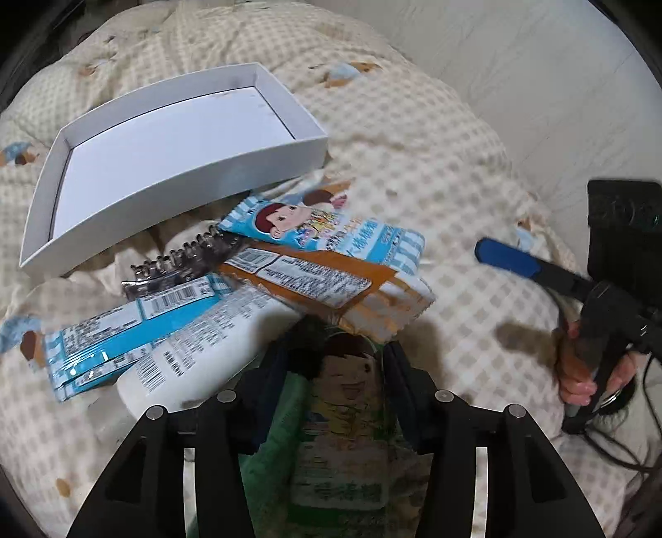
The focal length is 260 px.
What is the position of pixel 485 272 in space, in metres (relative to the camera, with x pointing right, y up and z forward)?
(0.098, 0.007, 0.146)

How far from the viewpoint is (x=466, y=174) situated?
165 millimetres

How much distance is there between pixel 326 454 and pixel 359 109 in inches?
9.82

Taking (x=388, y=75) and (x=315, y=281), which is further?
(x=388, y=75)

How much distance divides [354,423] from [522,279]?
5.95 inches

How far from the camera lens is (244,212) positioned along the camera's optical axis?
0.586 ft

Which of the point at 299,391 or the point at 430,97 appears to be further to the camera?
the point at 430,97

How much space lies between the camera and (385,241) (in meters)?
0.142

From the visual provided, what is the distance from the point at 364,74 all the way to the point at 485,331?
26.4 centimetres

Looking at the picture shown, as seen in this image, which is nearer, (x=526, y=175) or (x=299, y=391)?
(x=299, y=391)

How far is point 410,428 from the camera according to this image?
7.0 centimetres

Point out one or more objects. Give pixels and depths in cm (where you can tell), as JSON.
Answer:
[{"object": "wall", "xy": [538, 83]}, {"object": "orange packet", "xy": [331, 286], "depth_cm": 10.1}, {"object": "empty white box", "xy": [166, 174]}, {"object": "green snack packet", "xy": [348, 418], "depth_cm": 9.3}, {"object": "blue cartoon packet", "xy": [327, 232], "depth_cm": 14.9}, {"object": "white tube", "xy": [207, 356], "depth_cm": 9.9}]

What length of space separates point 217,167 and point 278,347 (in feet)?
0.395

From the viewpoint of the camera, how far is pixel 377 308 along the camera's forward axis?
8.5 centimetres

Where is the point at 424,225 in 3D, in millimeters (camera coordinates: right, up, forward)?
(58, 37, 156)

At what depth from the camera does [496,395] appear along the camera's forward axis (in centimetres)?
11.5

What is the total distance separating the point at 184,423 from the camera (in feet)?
0.205

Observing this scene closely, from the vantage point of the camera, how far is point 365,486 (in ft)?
0.261
